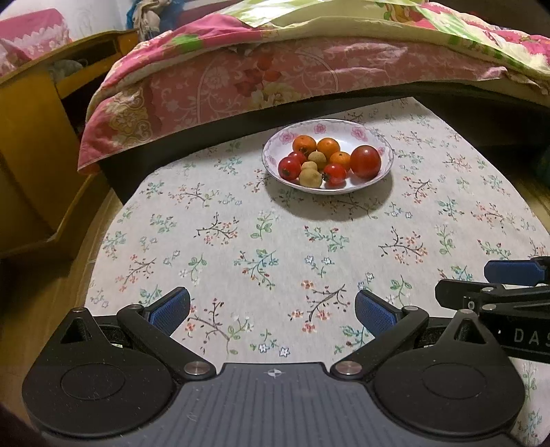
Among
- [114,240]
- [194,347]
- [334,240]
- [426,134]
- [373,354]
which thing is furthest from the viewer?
[426,134]

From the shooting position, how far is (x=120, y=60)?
1.244 feet

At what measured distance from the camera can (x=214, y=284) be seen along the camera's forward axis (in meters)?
0.259

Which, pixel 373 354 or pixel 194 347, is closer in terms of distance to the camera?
pixel 373 354

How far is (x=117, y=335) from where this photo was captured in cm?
7.8

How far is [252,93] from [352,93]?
0.183 m

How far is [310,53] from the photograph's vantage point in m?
0.355

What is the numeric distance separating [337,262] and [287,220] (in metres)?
0.080

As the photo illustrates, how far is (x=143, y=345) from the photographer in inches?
2.62

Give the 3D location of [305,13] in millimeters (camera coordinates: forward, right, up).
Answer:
(325, 53, 383)

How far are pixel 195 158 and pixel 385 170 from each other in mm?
307

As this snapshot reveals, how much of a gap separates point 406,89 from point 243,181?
37.7cm

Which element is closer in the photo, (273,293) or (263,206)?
(273,293)

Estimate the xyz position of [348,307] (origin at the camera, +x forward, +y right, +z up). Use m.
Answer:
(0.225, 0.068, -0.069)

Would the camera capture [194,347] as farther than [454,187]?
No

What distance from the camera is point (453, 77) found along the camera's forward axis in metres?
0.380

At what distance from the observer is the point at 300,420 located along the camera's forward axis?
0.041 meters

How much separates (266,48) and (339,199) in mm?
285

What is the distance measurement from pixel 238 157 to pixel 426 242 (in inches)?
12.13

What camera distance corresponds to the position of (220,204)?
0.338m

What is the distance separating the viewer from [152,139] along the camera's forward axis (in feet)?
1.287

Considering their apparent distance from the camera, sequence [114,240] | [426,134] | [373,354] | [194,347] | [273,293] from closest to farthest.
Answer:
[373,354]
[194,347]
[273,293]
[114,240]
[426,134]

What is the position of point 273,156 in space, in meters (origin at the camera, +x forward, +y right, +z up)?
(0.357, -0.002, 0.109)
